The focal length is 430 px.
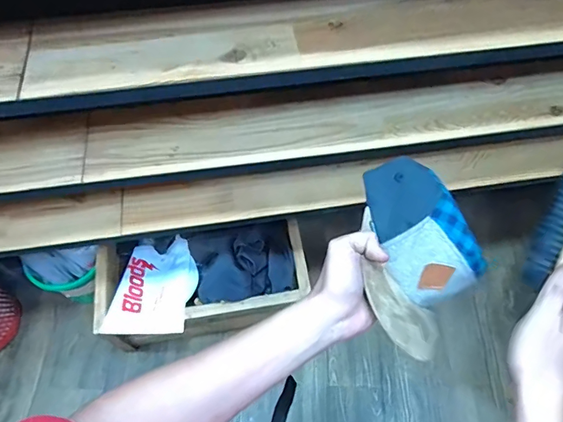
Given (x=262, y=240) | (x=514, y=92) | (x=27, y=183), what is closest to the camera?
(x=27, y=183)

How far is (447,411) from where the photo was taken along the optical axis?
4.534 ft

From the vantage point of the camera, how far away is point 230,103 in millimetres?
944

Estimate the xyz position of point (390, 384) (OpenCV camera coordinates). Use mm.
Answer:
(369, 588, 1454)

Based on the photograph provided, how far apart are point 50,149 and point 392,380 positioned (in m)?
1.240

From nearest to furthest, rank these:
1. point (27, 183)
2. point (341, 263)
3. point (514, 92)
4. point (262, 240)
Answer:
point (341, 263), point (27, 183), point (514, 92), point (262, 240)

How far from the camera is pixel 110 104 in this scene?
66.5 centimetres

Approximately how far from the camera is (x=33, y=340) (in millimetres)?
1521

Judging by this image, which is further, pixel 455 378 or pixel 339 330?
pixel 455 378

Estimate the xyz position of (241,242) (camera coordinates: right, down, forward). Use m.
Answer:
(-0.119, 0.094, 1.291)

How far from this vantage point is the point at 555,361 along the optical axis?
0.352 m

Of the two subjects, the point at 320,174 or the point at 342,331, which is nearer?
the point at 342,331

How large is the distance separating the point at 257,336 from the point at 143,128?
0.626 meters

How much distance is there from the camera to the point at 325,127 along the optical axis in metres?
0.903

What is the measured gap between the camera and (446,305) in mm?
1485

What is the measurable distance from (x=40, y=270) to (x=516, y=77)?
1378 mm

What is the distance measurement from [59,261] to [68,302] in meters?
0.306

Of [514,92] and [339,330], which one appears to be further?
[514,92]

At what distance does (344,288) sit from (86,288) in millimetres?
1295

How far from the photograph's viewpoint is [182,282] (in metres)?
1.345

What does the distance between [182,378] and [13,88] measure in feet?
1.694

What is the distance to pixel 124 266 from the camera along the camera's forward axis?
1411 millimetres

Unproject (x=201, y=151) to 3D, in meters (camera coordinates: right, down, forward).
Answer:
(-0.162, -0.120, 0.880)
